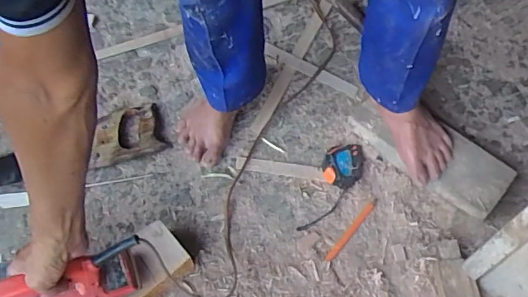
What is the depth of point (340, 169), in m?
0.945
